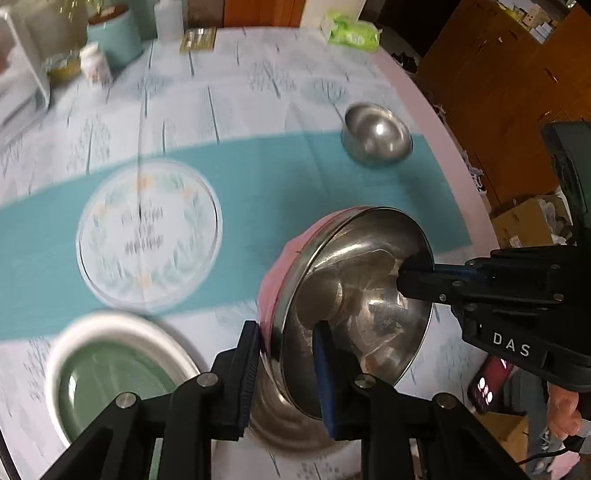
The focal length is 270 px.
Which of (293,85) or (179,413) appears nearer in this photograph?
(179,413)

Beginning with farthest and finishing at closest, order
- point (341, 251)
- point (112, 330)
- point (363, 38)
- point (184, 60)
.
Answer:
point (363, 38)
point (184, 60)
point (112, 330)
point (341, 251)

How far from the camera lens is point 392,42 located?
213.2cm

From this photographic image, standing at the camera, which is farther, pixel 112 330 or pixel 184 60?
pixel 184 60

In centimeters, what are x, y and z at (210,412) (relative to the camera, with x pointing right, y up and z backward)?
(-2.4, -4.9, -6.3)

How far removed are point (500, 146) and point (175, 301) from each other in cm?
195.0

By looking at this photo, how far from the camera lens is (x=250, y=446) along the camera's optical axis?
0.24m

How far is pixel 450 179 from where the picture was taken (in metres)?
0.44

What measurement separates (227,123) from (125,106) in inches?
7.70

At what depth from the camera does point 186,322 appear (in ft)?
0.91

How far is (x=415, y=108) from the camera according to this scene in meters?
0.50

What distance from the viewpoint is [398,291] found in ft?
0.58

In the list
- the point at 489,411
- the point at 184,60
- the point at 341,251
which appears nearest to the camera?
the point at 341,251

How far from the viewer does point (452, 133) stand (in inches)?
65.89

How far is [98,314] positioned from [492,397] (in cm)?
57.9

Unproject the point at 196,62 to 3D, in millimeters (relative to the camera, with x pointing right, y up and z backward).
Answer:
(-188, 356, -426)

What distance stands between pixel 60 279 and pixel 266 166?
325mm

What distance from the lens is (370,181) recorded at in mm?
395

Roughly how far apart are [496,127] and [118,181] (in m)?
1.98

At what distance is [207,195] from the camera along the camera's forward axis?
0.34m

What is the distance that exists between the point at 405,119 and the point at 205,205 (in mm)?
418

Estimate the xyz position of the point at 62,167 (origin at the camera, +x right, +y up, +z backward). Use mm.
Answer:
(-366, 126, -301)

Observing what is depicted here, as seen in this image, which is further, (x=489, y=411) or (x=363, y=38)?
(x=363, y=38)
